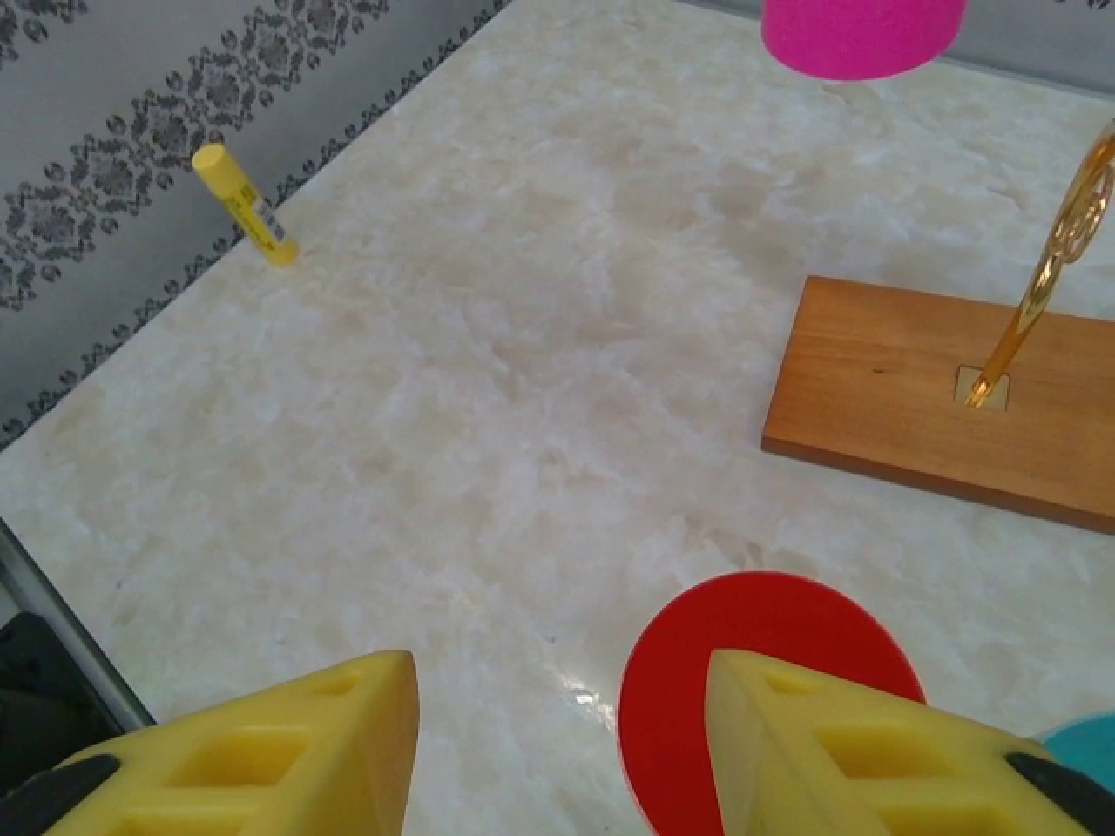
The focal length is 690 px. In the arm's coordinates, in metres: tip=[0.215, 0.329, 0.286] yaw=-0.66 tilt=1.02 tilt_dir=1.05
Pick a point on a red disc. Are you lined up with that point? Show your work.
Red disc: pixel (671, 711)
Spot straight below the gripper: (647, 764)
Offset right in the image: about 0.007 m
Offset up in the image: about 0.014 m
Image right, in the arm's axes = (cos(yaw), sin(yaw)) = (cos(-0.66), sin(-0.66)) = (0.790, -0.613)
Image up, in the arm's axes = (-sin(yaw), cos(yaw)) = (0.613, 0.790)
Move = offset right * image right + offset up * image up = 0.007 * (0.790, -0.613) + 0.014 * (0.613, 0.790) = (0.014, 0.007) m
Goal = tip + move = (0.215, 0.329) + (0.014, 0.007) = (0.229, 0.336) m
Distance to move = sqrt(0.014^2 + 0.007^2) = 0.016 m
Lined up (within 0.02 m)? 0.016 < 0.02, so yes
